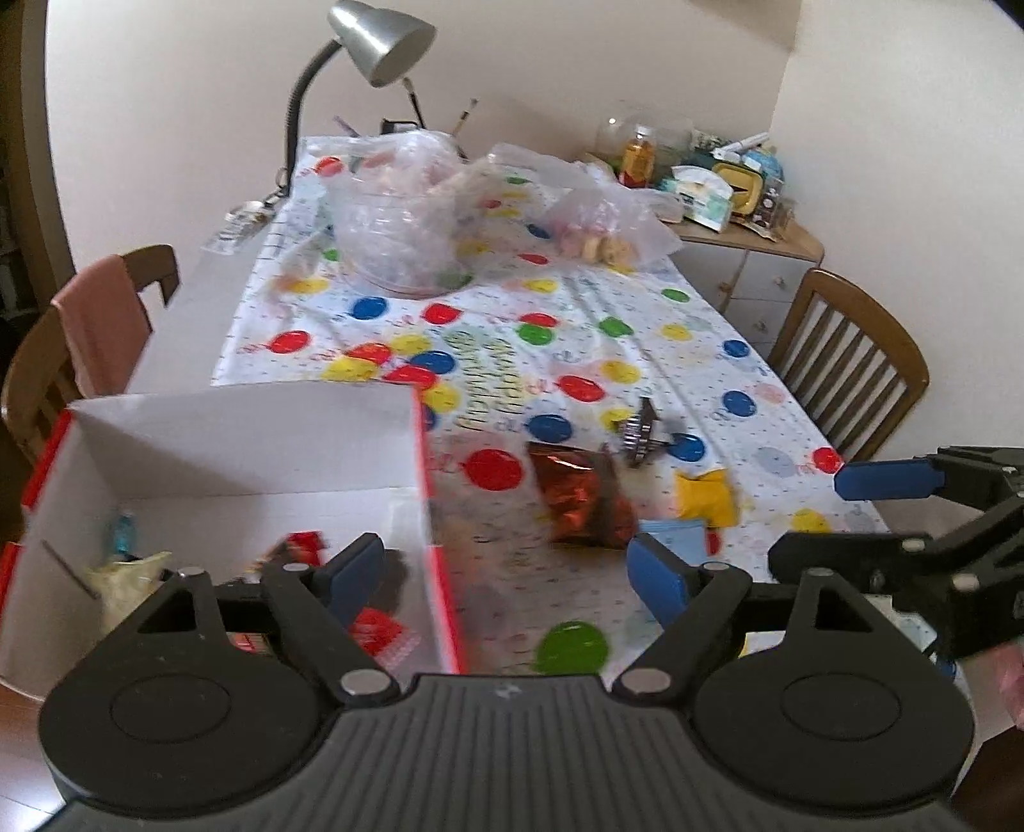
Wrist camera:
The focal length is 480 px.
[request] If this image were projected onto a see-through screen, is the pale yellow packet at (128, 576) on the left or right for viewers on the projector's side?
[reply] Left
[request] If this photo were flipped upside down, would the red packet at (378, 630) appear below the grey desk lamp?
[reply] No
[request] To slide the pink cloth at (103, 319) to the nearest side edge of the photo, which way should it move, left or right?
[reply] Left
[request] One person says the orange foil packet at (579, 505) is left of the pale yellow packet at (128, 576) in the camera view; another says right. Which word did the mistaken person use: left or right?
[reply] Left
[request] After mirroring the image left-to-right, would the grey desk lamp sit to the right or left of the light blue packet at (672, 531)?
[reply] Right
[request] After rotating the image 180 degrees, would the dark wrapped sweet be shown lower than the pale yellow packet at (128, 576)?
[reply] Yes
